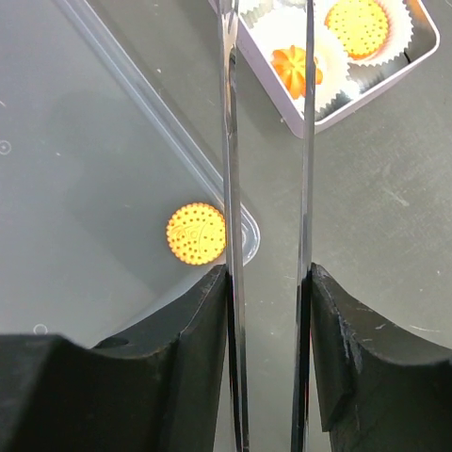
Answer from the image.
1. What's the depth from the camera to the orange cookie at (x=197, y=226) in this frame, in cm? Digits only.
28.8
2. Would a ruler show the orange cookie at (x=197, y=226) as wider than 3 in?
nope
